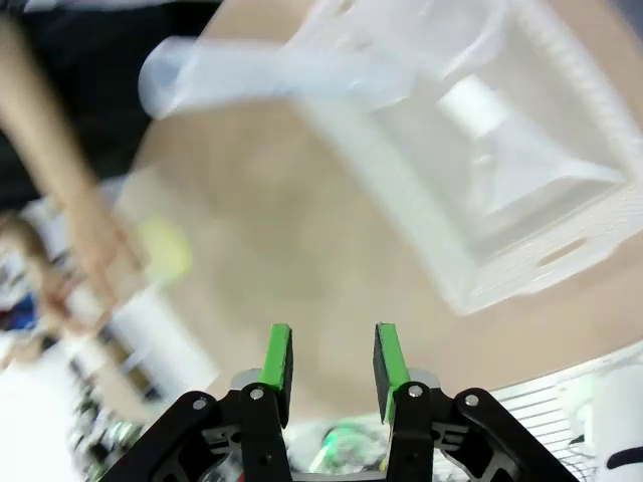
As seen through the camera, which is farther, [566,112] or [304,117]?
[304,117]

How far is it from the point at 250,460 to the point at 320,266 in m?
0.397

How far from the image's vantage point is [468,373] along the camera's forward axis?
0.410 m

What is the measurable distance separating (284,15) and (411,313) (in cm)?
38.1

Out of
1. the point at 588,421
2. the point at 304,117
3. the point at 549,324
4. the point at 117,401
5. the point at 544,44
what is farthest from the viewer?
the point at 117,401

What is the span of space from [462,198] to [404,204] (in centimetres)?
6.4

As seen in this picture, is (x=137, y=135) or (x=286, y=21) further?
(x=137, y=135)

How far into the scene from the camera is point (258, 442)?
0.082 meters

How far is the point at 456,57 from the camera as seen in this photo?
28.6 centimetres

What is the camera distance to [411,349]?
446 mm

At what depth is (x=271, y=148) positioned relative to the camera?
0.437m

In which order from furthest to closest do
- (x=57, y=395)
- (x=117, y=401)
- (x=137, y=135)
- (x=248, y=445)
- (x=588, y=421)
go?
1. (x=57, y=395)
2. (x=117, y=401)
3. (x=137, y=135)
4. (x=588, y=421)
5. (x=248, y=445)

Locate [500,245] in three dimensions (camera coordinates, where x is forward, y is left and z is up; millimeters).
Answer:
(334, -176, 0)

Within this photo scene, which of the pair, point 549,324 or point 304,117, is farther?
point 304,117

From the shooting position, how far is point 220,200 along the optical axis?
1.724 ft

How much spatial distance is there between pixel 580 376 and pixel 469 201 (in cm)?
38.1

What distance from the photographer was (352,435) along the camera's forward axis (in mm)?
834

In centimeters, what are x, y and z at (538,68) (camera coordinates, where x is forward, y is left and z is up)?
(25.1, -18.6, 15.4)

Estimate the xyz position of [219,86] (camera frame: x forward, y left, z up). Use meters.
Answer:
(0.167, 0.053, 0.080)

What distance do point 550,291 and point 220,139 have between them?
17.69 inches

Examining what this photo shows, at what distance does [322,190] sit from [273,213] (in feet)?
0.285

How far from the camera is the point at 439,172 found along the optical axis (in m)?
0.341

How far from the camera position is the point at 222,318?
0.658m
